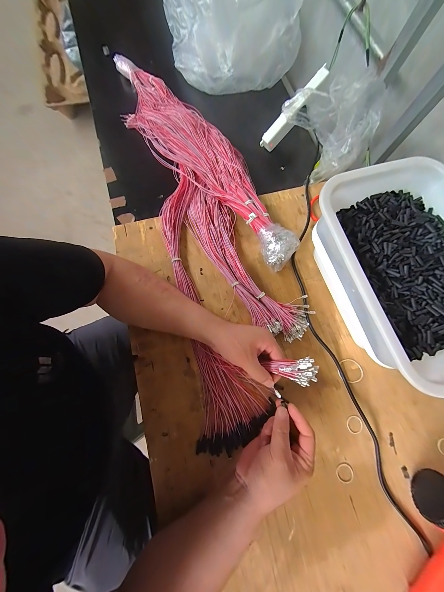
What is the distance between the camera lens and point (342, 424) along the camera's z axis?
378mm

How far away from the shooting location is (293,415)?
1.024ft

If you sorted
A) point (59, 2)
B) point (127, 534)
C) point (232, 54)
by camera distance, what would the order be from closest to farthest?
point (127, 534) → point (232, 54) → point (59, 2)

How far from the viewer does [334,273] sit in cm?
45.5

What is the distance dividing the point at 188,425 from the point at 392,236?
0.47 m

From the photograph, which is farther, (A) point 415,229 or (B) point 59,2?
(B) point 59,2

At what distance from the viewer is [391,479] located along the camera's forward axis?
358 mm

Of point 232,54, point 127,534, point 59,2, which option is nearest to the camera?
point 127,534

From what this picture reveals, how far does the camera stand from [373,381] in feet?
1.31

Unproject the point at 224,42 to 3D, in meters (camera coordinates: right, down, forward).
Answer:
(0.007, -0.643, 0.529)

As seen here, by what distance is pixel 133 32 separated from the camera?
589 millimetres

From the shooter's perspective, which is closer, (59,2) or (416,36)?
(416,36)

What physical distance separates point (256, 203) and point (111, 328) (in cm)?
44.2

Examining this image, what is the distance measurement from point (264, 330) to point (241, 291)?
0.10m

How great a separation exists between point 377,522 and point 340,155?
2.257 ft

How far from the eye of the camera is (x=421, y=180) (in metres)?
0.36

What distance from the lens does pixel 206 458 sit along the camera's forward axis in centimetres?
35.7

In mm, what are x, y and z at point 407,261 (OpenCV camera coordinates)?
(304, -57, 342)

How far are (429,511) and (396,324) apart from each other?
0.29 metres

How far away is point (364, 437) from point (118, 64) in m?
1.08

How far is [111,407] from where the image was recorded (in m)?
0.51

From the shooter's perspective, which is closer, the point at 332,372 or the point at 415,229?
the point at 415,229

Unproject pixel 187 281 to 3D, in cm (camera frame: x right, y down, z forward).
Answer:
(-7.2, -3.2, 43.9)
